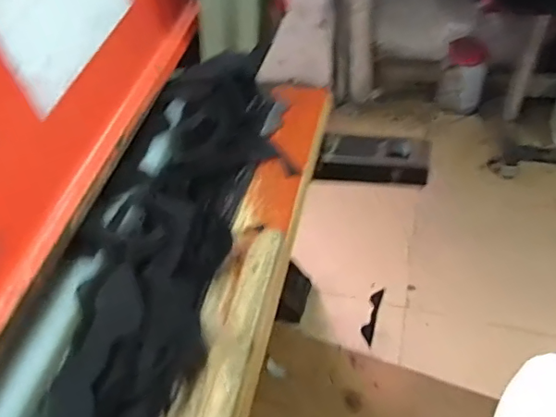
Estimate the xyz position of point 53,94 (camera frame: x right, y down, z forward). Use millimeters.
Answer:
(-262, -132, 578)

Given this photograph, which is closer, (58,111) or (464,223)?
(58,111)

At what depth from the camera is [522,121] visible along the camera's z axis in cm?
209.1

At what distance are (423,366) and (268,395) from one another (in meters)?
0.512

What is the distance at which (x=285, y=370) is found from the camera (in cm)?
144.5

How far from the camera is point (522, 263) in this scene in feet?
5.950

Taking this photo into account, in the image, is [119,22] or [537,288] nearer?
[119,22]

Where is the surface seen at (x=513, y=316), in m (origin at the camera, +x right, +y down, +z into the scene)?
(0.749, 0.340, 1.725)

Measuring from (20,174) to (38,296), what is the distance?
0.143 meters

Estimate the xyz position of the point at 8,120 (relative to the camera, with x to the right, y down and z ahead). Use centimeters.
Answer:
(-28.5, -9.3, 52.6)

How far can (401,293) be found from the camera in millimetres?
1744

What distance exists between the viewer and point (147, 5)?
76.5 cm

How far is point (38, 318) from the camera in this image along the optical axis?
0.590m

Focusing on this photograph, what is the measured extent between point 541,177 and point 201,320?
1.719 m

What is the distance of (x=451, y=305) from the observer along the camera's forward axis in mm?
1740

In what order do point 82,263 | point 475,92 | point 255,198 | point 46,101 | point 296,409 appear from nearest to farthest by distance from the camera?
point 46,101, point 82,263, point 255,198, point 296,409, point 475,92

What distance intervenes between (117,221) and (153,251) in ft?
0.347

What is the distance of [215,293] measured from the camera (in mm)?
615

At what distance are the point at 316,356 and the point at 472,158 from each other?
39.60 inches

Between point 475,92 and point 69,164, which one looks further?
point 475,92

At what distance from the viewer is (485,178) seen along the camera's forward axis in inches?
76.89

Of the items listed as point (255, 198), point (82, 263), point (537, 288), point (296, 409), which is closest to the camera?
point (82, 263)

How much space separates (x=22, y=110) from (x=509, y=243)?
170.4 centimetres
